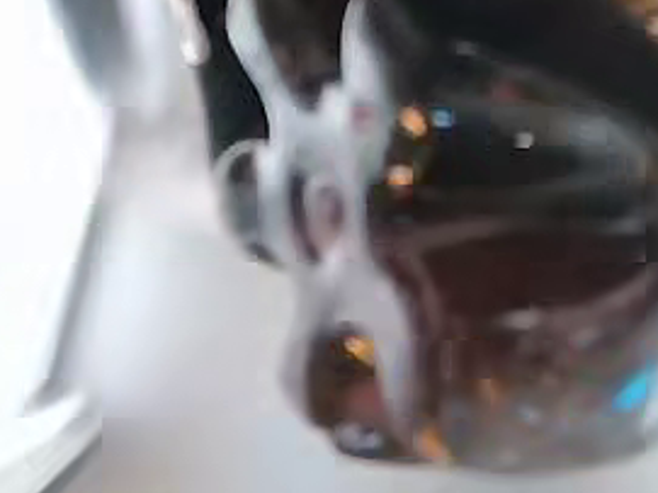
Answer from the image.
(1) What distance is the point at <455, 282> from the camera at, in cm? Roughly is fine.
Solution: 9 cm.
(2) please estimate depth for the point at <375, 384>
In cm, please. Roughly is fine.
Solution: 10 cm.
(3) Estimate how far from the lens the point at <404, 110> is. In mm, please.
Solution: 85 mm.
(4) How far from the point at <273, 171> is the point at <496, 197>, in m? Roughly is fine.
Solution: 0.03 m.
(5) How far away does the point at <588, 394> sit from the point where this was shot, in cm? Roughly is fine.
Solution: 9 cm.
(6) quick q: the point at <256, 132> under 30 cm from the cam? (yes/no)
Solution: Yes.
